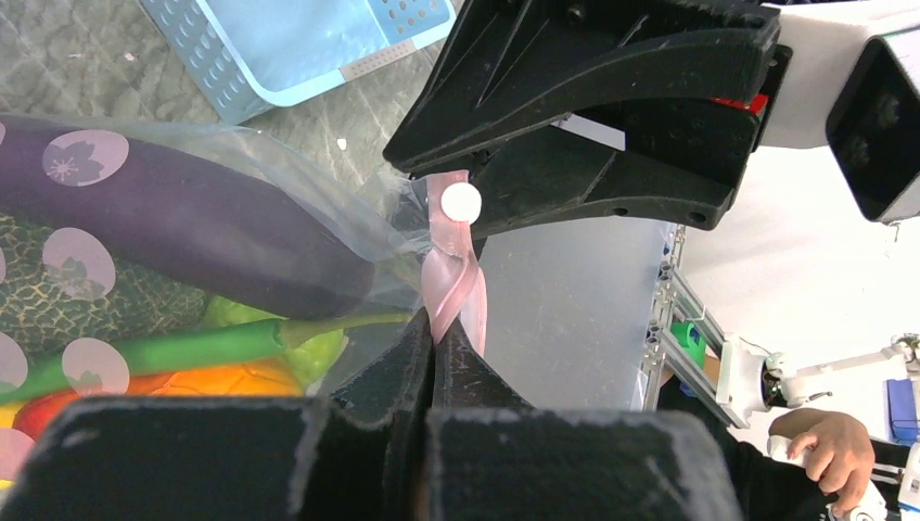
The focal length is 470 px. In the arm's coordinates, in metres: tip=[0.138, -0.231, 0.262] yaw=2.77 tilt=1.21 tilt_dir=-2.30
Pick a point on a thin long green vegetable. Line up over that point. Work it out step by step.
Thin long green vegetable: pixel (257, 341)
Spot straight below the gripper: (216, 332)
Offset right in the picture ≈ -0.012 m (measured in the arm's xy plane; from this camera angle, the point appears right of the landing spot)
Offset up in the picture ≈ -0.007 m
Picture right, in the arm's axes = (cos(yaw), sin(yaw)) = (cos(2.77), sin(2.77)) = (-0.932, 0.363)
Picture up, in the arm's axes = (-sin(yaw), cos(yaw)) = (-0.363, -0.932)
Move = offset right * picture right + offset up * picture up = -0.012 * (-0.932, 0.363) + (-0.007) * (-0.363, -0.932) = (0.014, 0.002) m
New position = tip + move = (0.138, -0.231) + (0.014, 0.002) = (0.152, -0.229) m
Length of the move = sqrt(0.014^2 + 0.002^2) = 0.014 m
Already lined up (within 0.02 m)? 0.014 < 0.02, so yes
